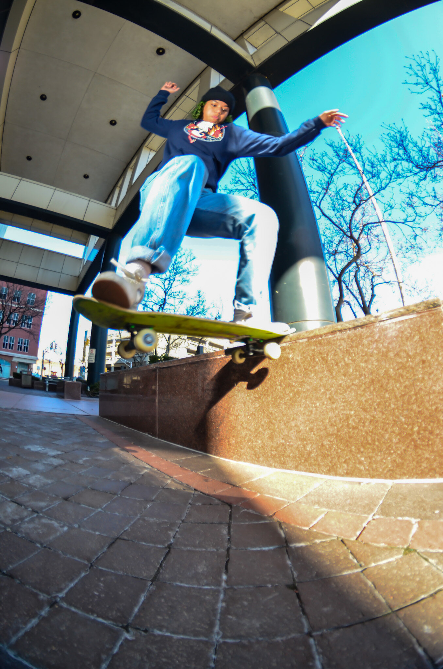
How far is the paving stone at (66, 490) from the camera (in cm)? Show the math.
Edges: (45, 490), (82, 487)
Physical size ~ 22.3 cm
Size in pixels = sqrt((82 - 45)**2 + (490 - 487)**2) = 37 px
Focal length ~ 290 px
Distance from the camera = focal length * physical size / size in pixels = 290 * 22.3 / 37 = 174.8 cm
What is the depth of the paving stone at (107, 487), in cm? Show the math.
Edges: (92, 484), (125, 487)
Physical size ~ 21.3 cm
Size in pixels = sqrt((125 - 92)**2 + (487 - 484)**2) = 33 px
Distance from the camera = focal length * physical size / size in pixels = 290 * 21.3 / 33 = 187.2 cm
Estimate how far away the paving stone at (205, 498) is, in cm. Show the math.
Edges: (192, 497), (219, 501)
Physical size ~ 16.1 cm
Size in pixels = sqrt((219 - 192)**2 + (501 - 497)**2) = 27 px
Distance from the camera = focal length * physical size / size in pixels = 290 * 16.1 / 27 = 172.9 cm
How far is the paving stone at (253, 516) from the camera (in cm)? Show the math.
Edges: (232, 523), (276, 521)
Physical size ~ 23.2 cm
Size in pixels = sqrt((276 - 232)**2 + (523 - 521)**2) = 44 px
Distance from the camera = focal length * physical size / size in pixels = 290 * 23.2 / 44 = 152.9 cm
